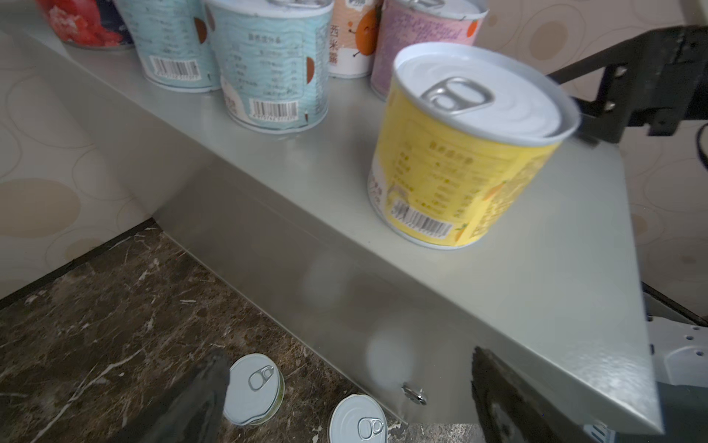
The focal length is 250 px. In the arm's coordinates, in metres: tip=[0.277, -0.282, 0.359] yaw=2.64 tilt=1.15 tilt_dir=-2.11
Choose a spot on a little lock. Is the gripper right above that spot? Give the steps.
Little lock: at (414, 394)
Going straight down, the gripper lands at: (324, 417)
Offset right in the image ≈ 0.080 m
Offset up in the image ≈ 0.008 m
Image right, in the arm's axes = (cos(yaw), sin(yaw)) = (cos(2.64), sin(2.64)) = (-0.877, 0.481)
Image up, in the arm's axes = (-sin(yaw), cos(yaw)) = (-0.481, -0.877)
Move = offset right * image right + offset up * image up = 0.080 * (-0.877, 0.481) + 0.008 * (-0.481, -0.877) = (-0.074, 0.031) m
Target = tip + move = (0.277, -0.282) + (-0.074, 0.031) = (0.203, -0.251) m
Distance to move = sqrt((-0.074)^2 + 0.031^2) = 0.080 m
Lined up (within 0.02 m)? 0.080 >= 0.02, so no
